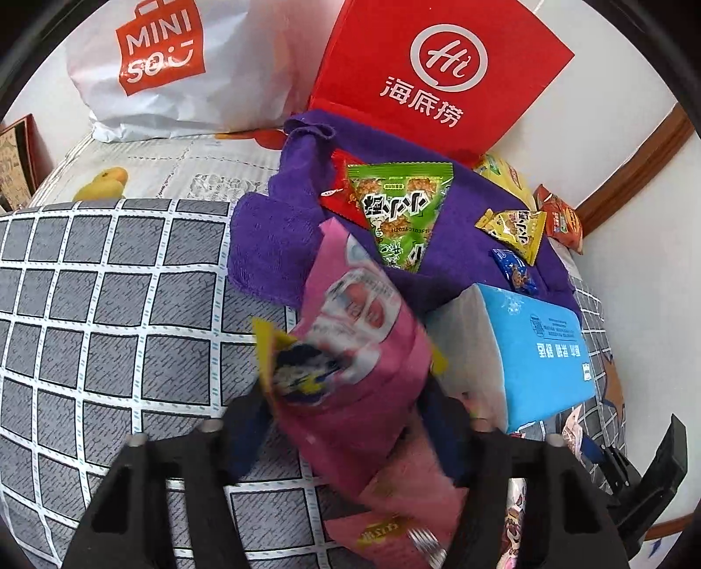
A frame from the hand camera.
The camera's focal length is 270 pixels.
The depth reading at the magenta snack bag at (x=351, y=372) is 9 centimeters.
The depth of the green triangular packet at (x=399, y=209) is 16 centimeters.
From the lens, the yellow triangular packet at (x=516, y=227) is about 26 centimeters away.
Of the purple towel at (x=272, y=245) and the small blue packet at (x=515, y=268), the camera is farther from the small blue packet.
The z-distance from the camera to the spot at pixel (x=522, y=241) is 26 centimeters.
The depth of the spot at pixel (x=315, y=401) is 9 centimeters.
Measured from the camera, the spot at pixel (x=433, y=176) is 15 centimeters away.
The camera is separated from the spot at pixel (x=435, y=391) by 9 centimeters.
